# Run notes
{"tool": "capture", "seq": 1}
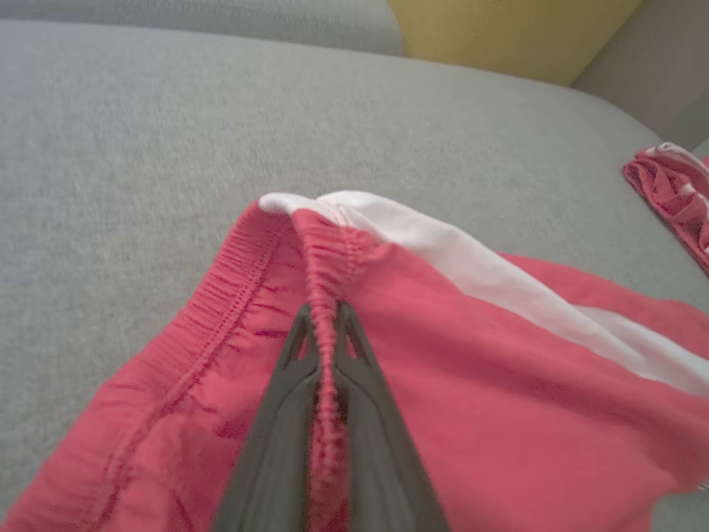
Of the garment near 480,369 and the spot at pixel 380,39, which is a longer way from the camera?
spot at pixel 380,39
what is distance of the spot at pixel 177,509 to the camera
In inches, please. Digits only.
3.4
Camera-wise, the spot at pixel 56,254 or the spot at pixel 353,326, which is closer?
spot at pixel 353,326
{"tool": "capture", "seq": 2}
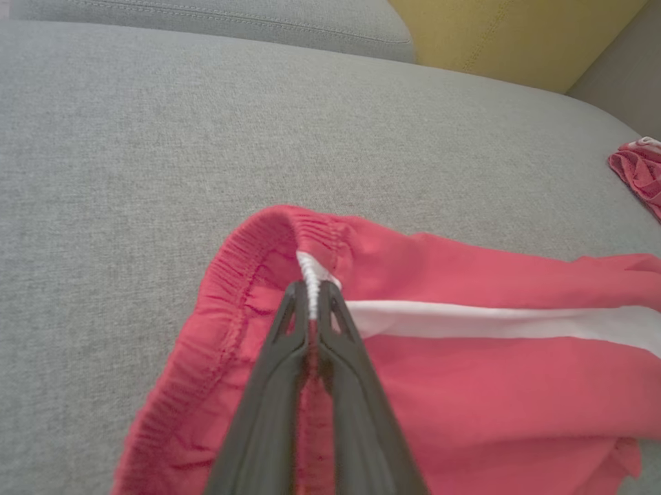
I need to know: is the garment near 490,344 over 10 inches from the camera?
no
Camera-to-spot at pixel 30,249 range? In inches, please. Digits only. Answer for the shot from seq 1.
4.6
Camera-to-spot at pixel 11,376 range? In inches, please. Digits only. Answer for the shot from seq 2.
3.9
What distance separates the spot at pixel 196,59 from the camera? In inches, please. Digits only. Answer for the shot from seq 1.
8.8
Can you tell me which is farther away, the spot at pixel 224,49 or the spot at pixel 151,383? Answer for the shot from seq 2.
spot at pixel 224,49
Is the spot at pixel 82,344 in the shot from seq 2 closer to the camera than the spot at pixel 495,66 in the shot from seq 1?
yes
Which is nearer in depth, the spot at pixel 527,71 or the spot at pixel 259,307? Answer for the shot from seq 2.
spot at pixel 259,307
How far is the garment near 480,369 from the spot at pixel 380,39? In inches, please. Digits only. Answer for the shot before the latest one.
19.6
